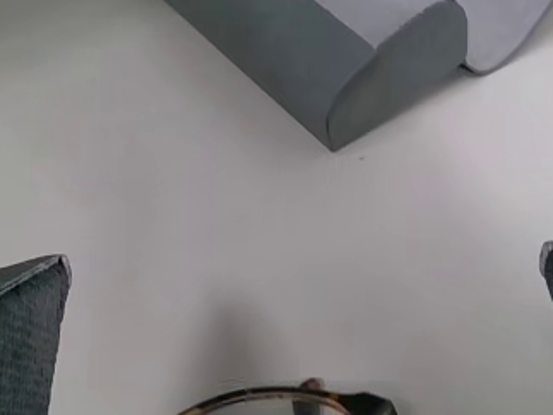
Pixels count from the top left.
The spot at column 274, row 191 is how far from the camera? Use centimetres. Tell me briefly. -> 19.1 cm.
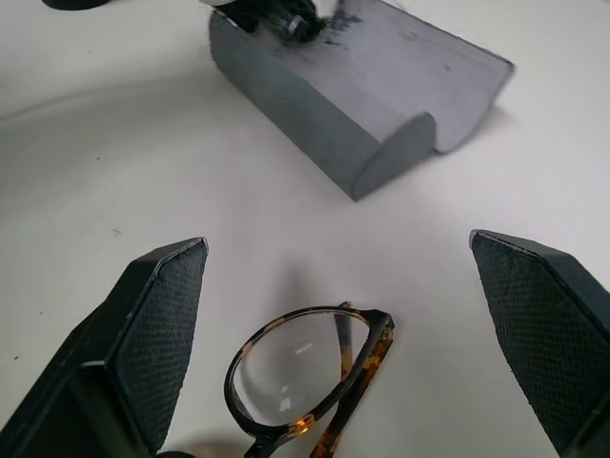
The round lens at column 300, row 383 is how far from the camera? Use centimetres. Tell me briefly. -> 13.1 cm.
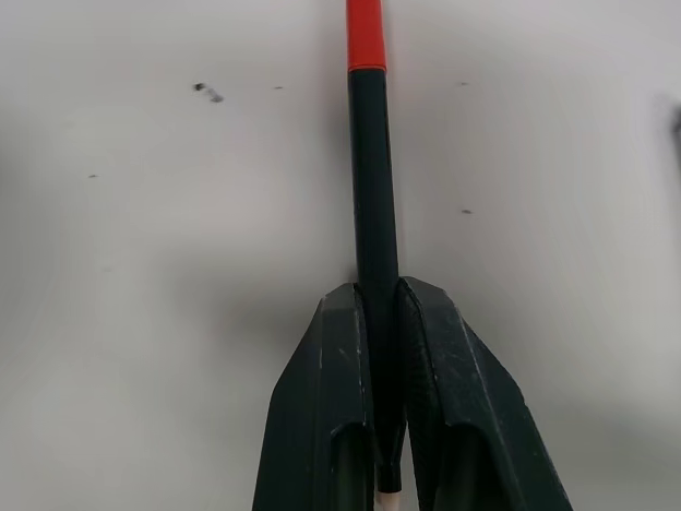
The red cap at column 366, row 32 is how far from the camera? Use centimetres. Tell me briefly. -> 10.0 cm.
